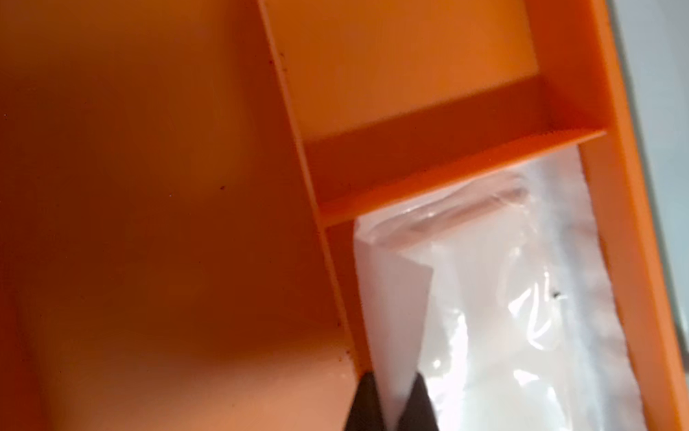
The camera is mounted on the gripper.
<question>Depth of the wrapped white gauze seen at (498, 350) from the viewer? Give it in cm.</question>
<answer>13.3 cm</answer>
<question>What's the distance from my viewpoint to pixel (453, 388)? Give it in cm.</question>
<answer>13.2 cm</answer>
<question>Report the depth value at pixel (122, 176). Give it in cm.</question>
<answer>12.0 cm</answer>
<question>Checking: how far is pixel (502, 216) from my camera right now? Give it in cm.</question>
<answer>12.7 cm</answer>
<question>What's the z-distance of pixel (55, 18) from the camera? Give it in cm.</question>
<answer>11.1 cm</answer>
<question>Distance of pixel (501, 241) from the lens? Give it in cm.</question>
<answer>12.8 cm</answer>
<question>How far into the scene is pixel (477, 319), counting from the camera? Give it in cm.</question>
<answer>13.1 cm</answer>
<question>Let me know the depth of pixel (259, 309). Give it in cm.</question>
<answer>13.0 cm</answer>
